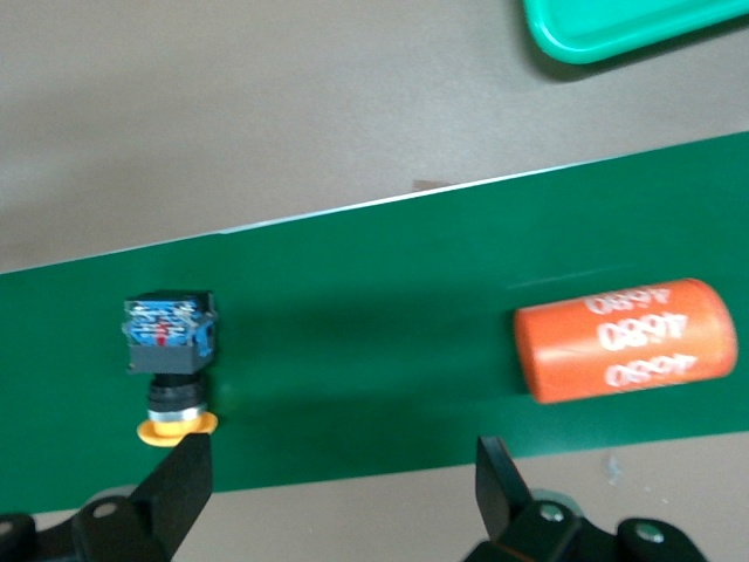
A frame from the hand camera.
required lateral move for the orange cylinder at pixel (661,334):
right
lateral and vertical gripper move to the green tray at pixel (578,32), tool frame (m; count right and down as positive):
(0.133, -0.197)
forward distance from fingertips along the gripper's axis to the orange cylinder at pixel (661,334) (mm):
34
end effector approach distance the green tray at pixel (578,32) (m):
0.129
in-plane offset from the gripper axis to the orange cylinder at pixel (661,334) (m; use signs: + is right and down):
(0.134, -0.034)
